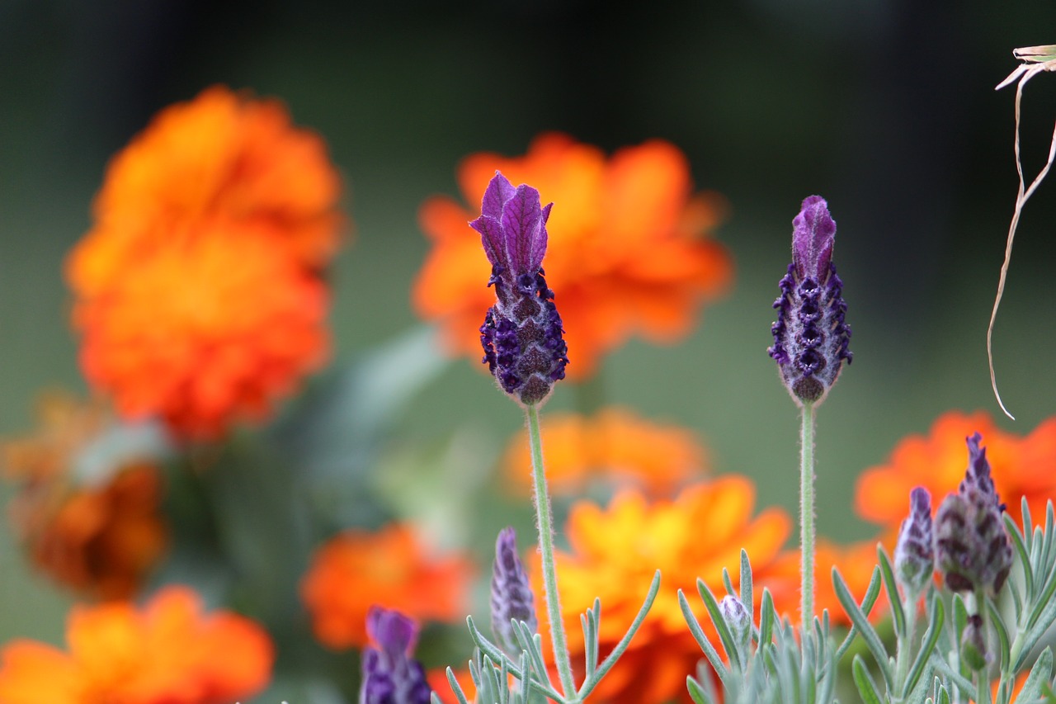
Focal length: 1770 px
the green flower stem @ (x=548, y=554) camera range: 34.1 cm.
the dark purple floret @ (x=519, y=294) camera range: 34.2 cm.
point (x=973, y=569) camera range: 34.2 cm.
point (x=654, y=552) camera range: 46.0 cm.
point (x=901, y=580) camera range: 35.0 cm.
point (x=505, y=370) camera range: 34.1 cm.
